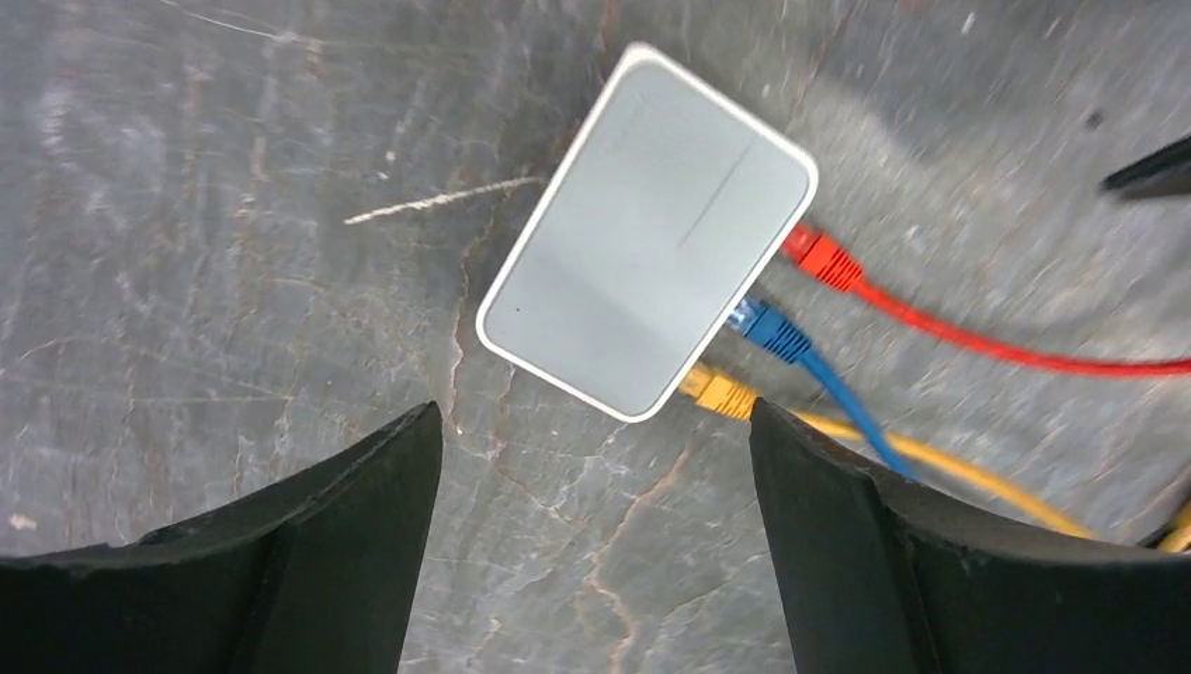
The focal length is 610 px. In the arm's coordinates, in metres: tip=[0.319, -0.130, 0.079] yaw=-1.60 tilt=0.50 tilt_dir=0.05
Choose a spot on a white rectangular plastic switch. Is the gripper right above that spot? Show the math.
White rectangular plastic switch: at (680, 190)
Going straight down, the gripper lands at: (604, 337)
Offset right in the picture ≈ 0.022 m
Offset up in the picture ≈ 0.048 m
Picture right, in the arm's axes = (cos(yaw), sin(yaw)) = (cos(-1.60), sin(-1.60)) = (-0.029, -1.000)
Picture up, in the arm's axes = (-sin(yaw), cos(yaw)) = (1.000, -0.029)
Move = offset right · picture right + offset up · picture up = 0.022 · (-0.029, -1.000) + 0.048 · (1.000, -0.029) = (0.047, -0.023) m
New position = tip + move = (0.319, -0.130) + (0.047, -0.023) = (0.366, -0.153) m
Length of the move = √(0.047² + (-0.023)²) = 0.052 m
Lined up (within 0.02 m)? 0.052 ≥ 0.02, so no
